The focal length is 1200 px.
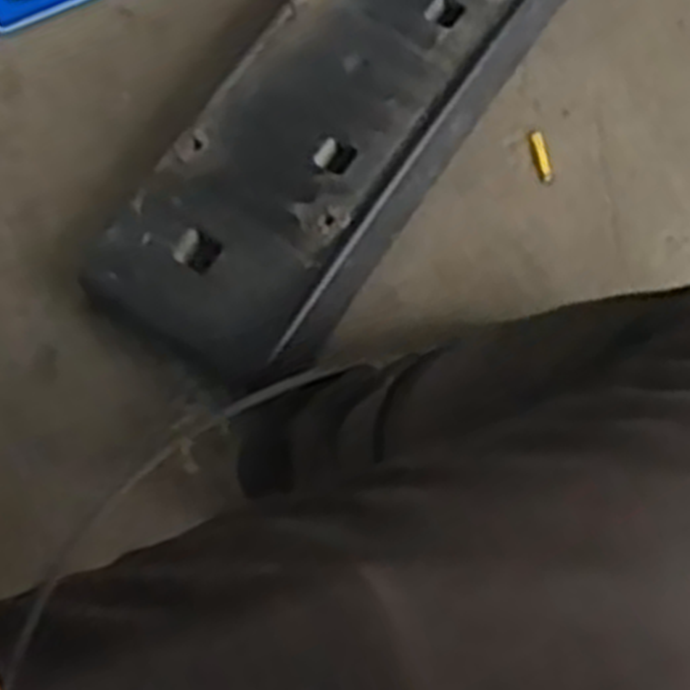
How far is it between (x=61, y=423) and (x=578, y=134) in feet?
1.39

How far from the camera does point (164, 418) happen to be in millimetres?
829

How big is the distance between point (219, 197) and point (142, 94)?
0.14 metres

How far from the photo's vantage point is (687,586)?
33.3cm

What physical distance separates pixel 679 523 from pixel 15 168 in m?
0.68

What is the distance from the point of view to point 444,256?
0.84 meters

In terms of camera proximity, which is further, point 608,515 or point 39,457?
point 39,457

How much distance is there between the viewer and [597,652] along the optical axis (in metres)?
0.33

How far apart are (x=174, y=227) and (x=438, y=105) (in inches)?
7.86

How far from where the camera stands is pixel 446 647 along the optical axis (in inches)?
13.26

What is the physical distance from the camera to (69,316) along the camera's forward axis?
2.789ft

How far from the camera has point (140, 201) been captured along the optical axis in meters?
0.82

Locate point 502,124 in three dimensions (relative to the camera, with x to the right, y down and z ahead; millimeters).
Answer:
(115, -161, 861)

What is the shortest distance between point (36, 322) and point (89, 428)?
83mm

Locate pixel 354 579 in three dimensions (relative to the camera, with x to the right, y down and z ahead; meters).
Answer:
(0.003, 0.066, 0.347)

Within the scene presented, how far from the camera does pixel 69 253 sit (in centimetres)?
85.9

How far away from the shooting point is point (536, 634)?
0.34 metres

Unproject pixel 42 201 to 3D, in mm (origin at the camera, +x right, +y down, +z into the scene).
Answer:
(-220, -106, 886)

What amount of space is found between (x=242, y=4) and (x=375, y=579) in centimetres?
67.8
